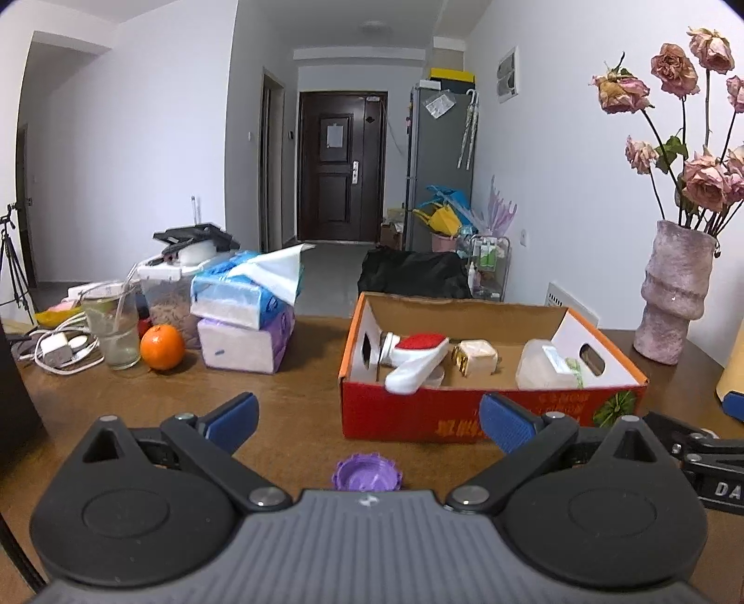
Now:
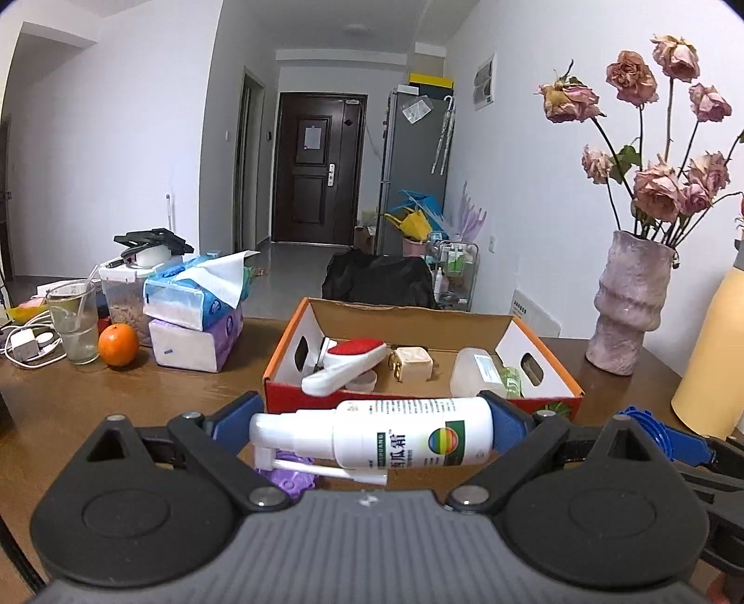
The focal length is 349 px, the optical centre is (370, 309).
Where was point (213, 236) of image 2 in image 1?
[240, 237]
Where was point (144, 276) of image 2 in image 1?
[191, 273]
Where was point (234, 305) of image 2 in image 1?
[291, 302]
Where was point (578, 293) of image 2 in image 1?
[615, 285]
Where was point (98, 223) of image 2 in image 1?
[124, 229]
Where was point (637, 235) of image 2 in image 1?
[682, 225]
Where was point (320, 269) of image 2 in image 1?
[350, 267]
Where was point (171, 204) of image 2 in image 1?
[197, 206]
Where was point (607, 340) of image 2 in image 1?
[655, 330]
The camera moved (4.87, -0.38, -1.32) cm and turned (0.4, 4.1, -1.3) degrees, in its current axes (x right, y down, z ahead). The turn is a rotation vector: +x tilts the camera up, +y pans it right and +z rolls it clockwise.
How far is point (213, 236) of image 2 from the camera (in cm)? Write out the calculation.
Match in image 1: (240, 237)
Lens distortion: too large to triangulate
Estimated depth ≈ 275.7 cm
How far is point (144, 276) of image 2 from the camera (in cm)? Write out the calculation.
Match in image 1: (191, 273)
Lens distortion: too large to triangulate
Estimated depth ≈ 40.7 cm
